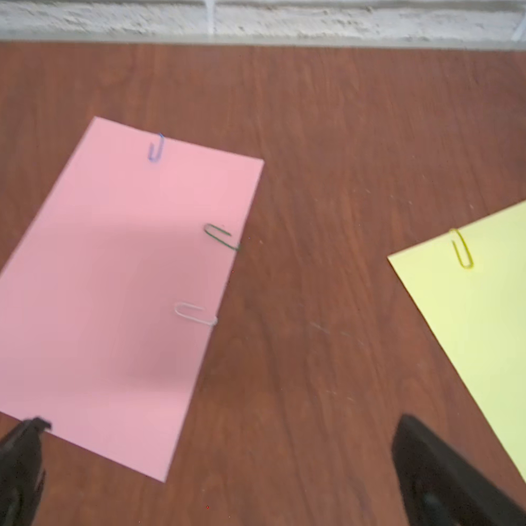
Query: How broad is the pink sheet at (x=99, y=284)? A rough figure will do. Use a full sentence.
Result: The width of the pink sheet at (x=99, y=284) is 16 cm.
Query: Let me know the depth of the pink sheet at (x=99, y=284). A rough figure will do. Use a full sentence.
Result: The distance from the camera to the pink sheet at (x=99, y=284) is 25 cm.
